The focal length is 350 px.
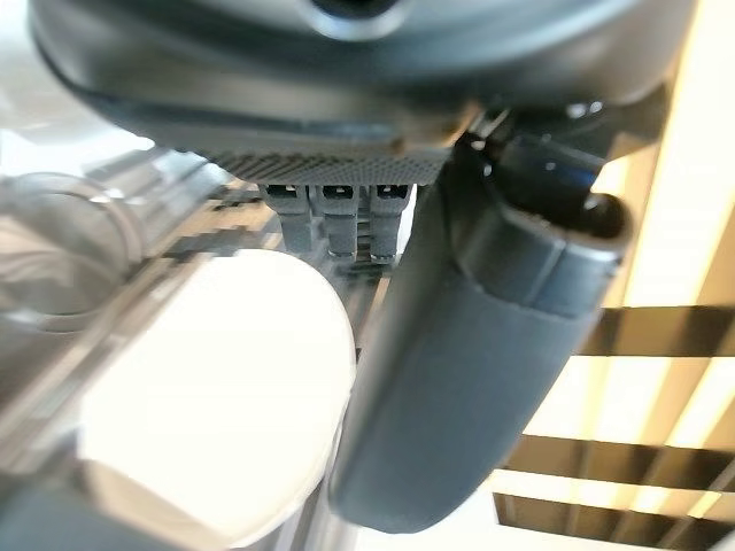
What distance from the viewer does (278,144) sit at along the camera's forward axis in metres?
0.054

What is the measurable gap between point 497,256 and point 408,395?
28mm

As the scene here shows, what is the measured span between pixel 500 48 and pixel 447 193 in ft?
0.065

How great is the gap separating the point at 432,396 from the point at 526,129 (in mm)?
44

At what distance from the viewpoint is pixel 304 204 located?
12.4 centimetres

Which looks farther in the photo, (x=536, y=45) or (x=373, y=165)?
(x=373, y=165)

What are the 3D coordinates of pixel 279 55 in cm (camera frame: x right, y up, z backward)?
(-1.2, 2.8, -4.1)

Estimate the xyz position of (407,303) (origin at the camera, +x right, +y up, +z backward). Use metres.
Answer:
(0.004, -0.002, -0.058)

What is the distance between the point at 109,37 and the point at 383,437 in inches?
2.74

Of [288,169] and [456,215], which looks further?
[288,169]

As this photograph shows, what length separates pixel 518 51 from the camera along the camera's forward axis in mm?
40

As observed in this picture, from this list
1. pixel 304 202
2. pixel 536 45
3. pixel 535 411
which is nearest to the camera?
pixel 536 45

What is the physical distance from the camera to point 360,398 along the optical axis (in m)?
0.068

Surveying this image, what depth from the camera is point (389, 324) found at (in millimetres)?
62

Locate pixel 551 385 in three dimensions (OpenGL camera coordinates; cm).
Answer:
(2.8, -1.6, -5.9)

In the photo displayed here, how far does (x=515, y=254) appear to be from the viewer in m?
0.048

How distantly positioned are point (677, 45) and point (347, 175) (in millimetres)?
60

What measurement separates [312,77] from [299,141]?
12 mm

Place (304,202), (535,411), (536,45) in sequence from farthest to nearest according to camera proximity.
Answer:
1. (304,202)
2. (535,411)
3. (536,45)

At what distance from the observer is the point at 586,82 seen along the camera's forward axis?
0.043m

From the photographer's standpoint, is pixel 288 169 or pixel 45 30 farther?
pixel 288 169

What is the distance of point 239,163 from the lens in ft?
0.237

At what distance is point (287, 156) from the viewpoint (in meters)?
0.069
